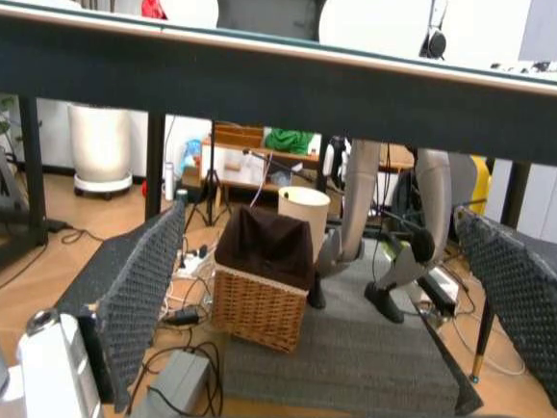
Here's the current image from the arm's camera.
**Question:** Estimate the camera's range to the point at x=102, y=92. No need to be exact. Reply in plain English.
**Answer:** The camera sees the point at x=102, y=92 at a depth of 23cm.

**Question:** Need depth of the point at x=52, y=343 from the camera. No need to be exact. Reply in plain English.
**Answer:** The depth at the point at x=52, y=343 is 6cm.

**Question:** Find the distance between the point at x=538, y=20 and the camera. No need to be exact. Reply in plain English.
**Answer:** The point at x=538, y=20 sits 154cm from the camera.

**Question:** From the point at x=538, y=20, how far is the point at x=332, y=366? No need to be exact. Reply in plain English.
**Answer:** Straight-line distance, the point at x=538, y=20 to the point at x=332, y=366: 169cm.

